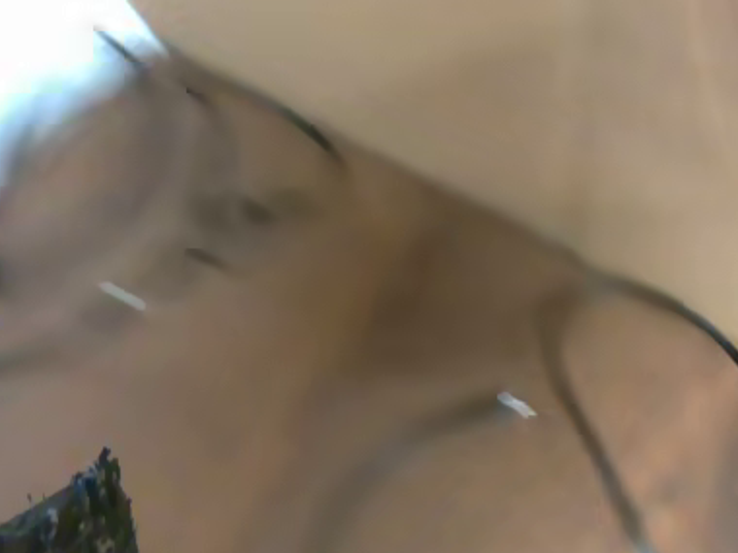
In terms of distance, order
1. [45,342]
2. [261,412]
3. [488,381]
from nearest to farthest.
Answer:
[488,381], [261,412], [45,342]

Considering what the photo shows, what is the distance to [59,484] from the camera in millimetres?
403

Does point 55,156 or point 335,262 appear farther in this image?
point 55,156

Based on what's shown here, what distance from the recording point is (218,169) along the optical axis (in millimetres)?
497

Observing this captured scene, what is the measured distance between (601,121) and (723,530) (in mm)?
202

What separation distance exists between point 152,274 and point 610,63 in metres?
0.35

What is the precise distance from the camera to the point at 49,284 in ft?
1.60

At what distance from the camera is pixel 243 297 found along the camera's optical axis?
431mm

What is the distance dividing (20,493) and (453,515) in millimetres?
273

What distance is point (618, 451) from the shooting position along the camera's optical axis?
314mm

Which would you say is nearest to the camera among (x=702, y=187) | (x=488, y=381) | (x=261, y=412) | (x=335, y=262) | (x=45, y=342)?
(x=702, y=187)

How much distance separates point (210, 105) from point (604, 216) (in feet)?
1.15

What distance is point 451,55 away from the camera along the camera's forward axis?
294 millimetres

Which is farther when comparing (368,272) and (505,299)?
(368,272)

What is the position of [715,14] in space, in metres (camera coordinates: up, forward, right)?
(0.080, 0.183, 0.106)

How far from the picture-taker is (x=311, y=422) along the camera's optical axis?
14.70 inches

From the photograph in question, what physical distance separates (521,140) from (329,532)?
230 mm

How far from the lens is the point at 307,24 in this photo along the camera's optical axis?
0.36 metres

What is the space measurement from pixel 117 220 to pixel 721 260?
0.42 meters

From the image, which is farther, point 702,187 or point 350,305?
point 350,305

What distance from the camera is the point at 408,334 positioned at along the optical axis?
1.250 ft

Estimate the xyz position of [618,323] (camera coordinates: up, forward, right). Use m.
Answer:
(-0.027, 0.347, 0.142)

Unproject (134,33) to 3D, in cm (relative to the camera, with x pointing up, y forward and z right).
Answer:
(20.6, 55.7, -19.7)
